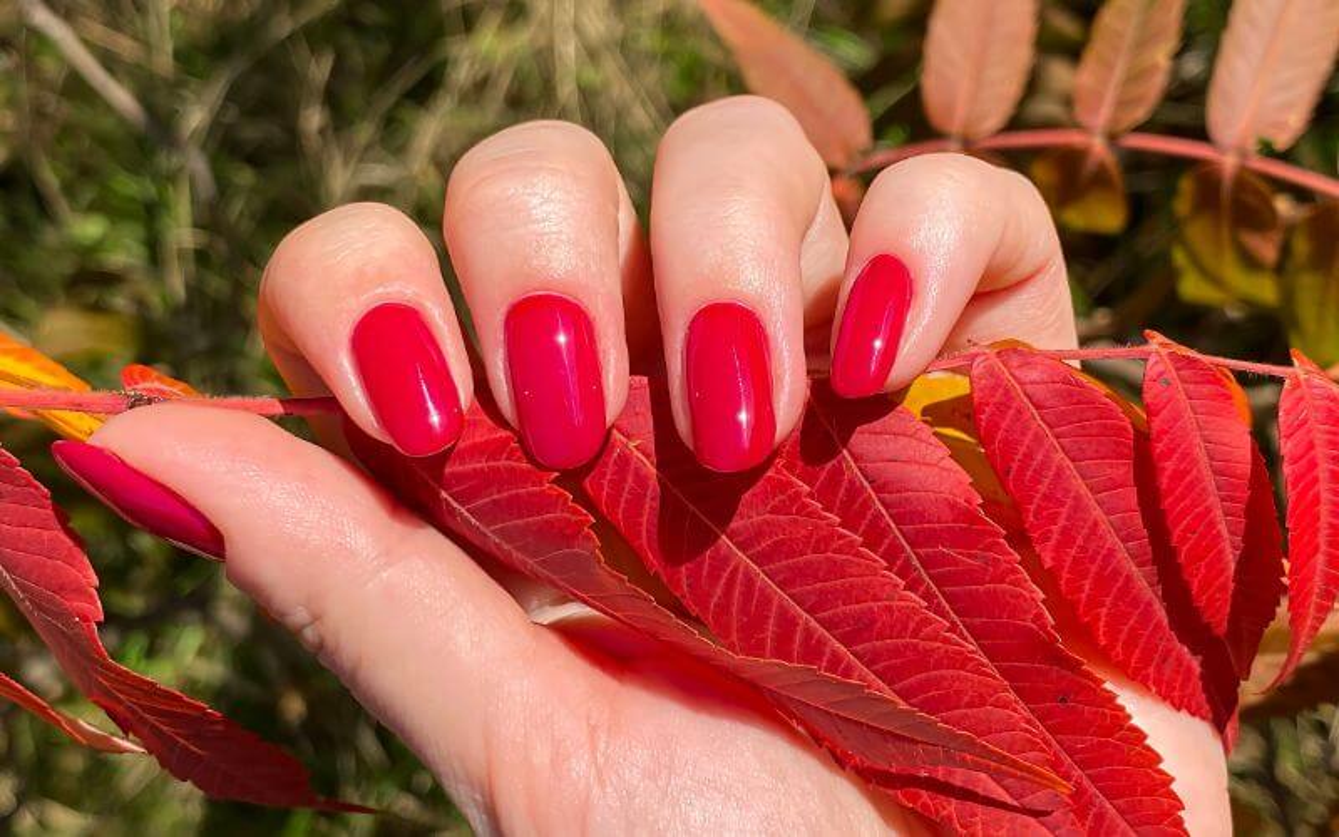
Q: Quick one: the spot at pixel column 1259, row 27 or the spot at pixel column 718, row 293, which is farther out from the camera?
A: The spot at pixel column 1259, row 27.
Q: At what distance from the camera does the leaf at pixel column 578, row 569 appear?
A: About 15.9 centimetres.
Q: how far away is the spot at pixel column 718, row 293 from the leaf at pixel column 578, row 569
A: About 4.1 centimetres.
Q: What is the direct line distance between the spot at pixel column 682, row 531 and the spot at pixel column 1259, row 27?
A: About 12.6 centimetres.
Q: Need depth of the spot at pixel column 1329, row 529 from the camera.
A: About 16.2 centimetres.
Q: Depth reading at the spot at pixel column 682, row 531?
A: About 16.5 centimetres.
